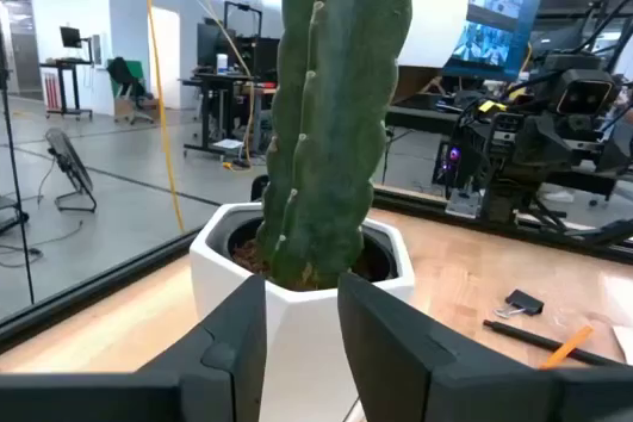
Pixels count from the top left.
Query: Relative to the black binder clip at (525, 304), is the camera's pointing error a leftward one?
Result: yes
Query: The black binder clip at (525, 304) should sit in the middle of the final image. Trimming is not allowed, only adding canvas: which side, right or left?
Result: right
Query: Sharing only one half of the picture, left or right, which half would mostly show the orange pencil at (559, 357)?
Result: right
